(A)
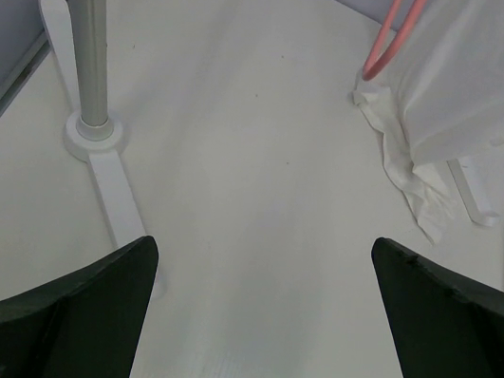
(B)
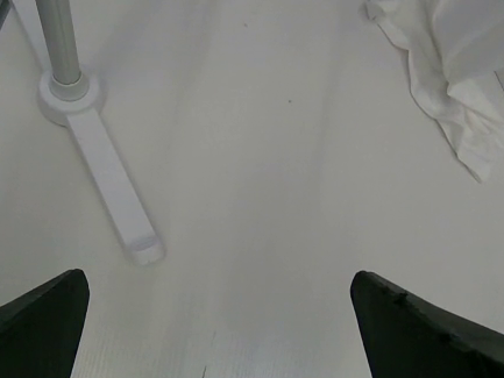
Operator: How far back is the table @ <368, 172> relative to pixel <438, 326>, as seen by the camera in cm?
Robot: 40.2 cm
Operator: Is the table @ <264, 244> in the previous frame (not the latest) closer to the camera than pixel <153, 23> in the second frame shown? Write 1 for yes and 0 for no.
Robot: 1
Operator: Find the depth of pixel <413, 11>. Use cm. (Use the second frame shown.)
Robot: 56.9 cm
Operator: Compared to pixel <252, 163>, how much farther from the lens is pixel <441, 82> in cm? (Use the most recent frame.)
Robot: 7.2 cm
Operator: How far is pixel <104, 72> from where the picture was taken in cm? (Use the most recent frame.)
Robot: 47.4 cm
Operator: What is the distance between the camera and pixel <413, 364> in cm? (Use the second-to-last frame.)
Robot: 10.9 cm
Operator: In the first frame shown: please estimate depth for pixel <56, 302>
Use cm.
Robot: 8.5 cm
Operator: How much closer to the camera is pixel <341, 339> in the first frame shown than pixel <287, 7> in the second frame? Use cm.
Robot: 15.3 cm
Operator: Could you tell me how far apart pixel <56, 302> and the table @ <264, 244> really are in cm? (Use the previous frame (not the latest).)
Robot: 34.8 cm
